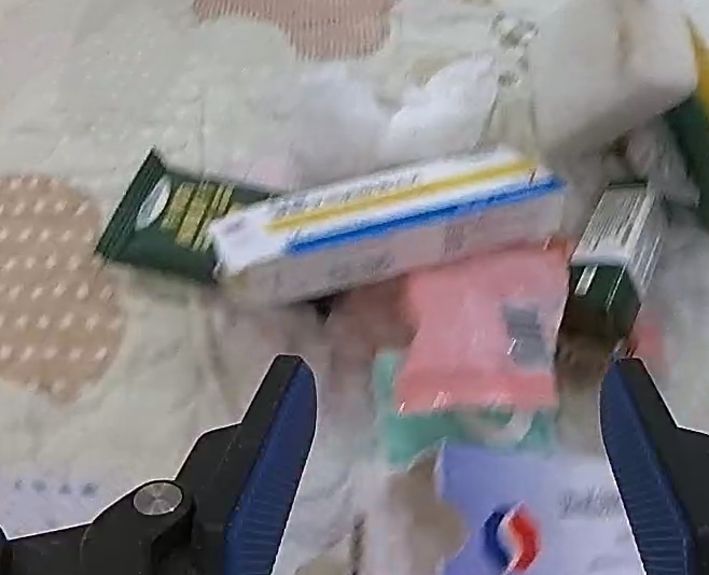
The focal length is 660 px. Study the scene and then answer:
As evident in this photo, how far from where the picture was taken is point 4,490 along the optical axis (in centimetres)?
20.7

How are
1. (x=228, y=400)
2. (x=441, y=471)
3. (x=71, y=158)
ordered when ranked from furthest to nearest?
(x=71, y=158) > (x=228, y=400) > (x=441, y=471)

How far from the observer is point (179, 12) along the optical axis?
32.6 cm

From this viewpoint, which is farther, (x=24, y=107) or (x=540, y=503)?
(x=24, y=107)

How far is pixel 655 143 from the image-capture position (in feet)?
0.827

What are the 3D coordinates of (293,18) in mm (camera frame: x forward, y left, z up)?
(326, 35, 138)

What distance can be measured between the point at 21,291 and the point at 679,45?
10.61 inches

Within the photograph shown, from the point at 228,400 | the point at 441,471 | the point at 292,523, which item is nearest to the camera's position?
the point at 441,471

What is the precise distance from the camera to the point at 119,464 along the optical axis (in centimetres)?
21.6

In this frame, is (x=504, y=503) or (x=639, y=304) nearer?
(x=504, y=503)

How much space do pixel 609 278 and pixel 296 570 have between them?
0.481 ft

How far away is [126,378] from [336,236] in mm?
95

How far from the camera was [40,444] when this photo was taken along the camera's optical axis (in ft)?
0.712

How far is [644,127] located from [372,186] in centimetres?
12.2

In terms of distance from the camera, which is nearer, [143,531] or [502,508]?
[143,531]

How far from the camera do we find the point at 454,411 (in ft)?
0.658

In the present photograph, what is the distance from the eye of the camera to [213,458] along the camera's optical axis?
94 millimetres

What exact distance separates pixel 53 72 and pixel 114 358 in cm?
16.3

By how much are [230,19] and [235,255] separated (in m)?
0.179

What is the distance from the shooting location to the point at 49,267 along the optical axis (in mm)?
252

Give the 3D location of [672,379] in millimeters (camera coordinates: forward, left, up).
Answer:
(235, -122, -38)

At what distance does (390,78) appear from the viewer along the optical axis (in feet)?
1.006

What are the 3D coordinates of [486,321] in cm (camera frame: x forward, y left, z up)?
(20.1, -4.0, -1.1)
